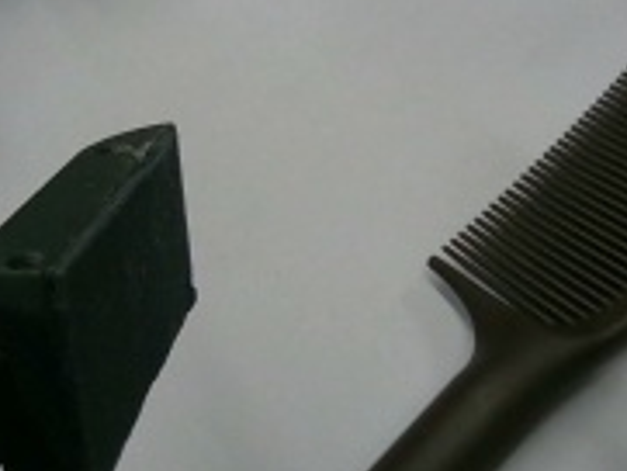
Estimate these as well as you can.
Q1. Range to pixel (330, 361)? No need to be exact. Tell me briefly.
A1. Roughly 18 cm from the viewpoint.

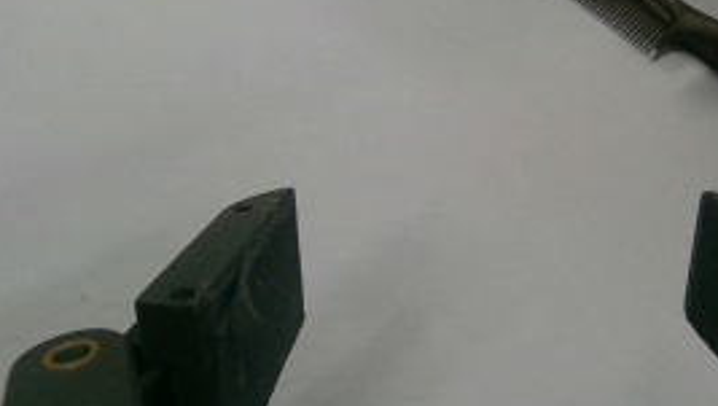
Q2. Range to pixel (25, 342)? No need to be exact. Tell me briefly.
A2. Roughly 14 cm from the viewpoint.

